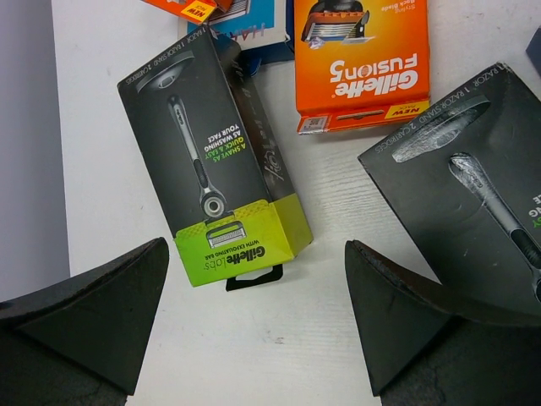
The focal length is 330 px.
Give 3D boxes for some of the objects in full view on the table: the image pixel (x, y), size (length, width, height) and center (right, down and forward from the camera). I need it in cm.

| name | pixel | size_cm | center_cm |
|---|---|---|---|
| black green razor box | [232, 207] | [17.4, 9.9, 8.6] | [-4.1, -2.9, 27.7] |

